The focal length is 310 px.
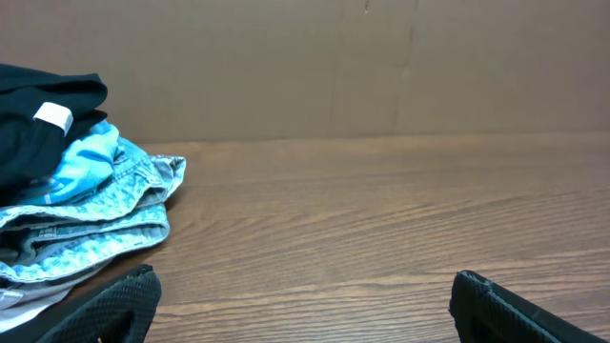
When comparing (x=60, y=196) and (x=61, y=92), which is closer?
(x=60, y=196)

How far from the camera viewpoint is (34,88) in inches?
13.22

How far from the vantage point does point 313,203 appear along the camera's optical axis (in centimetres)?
43.8

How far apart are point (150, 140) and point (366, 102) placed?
43.3 cm

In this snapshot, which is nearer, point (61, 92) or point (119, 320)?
point (119, 320)

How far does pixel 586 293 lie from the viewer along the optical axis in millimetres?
318

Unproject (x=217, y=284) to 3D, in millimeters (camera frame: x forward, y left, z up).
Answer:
(307, 88, -112)

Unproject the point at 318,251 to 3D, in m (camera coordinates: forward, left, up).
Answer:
(0.355, -0.014, -0.090)

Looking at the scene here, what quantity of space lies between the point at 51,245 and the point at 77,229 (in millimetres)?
24

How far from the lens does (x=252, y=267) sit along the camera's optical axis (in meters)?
0.328

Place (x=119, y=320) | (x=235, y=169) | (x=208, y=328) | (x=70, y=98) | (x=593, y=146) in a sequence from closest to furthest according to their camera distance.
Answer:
(x=119, y=320) → (x=208, y=328) → (x=70, y=98) → (x=235, y=169) → (x=593, y=146)

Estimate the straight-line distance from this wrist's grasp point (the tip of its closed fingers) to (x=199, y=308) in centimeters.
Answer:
22.9

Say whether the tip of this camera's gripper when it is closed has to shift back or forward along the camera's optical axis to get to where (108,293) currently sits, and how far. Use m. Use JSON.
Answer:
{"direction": "back", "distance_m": 0.023}

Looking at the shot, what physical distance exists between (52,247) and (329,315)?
259mm

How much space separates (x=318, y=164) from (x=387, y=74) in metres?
0.239

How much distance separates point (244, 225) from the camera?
390 millimetres

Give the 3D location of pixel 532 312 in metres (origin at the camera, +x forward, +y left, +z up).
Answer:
(0.066, -0.049, -0.030)

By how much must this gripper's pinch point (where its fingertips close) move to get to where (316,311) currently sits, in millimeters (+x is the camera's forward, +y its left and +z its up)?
(190, -11, -95)

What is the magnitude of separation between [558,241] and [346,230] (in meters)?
0.271

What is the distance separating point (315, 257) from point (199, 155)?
31.6 cm

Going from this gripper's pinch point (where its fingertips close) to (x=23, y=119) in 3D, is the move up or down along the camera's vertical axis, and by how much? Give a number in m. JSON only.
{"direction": "up", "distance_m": 0.084}

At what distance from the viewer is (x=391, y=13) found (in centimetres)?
56.2

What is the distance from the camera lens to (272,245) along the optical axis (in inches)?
14.14

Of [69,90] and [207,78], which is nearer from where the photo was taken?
[69,90]

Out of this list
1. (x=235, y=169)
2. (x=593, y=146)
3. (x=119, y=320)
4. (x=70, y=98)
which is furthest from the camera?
(x=593, y=146)

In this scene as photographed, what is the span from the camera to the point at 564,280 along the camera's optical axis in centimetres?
33.2

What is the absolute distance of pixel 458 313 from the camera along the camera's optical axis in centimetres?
9.1
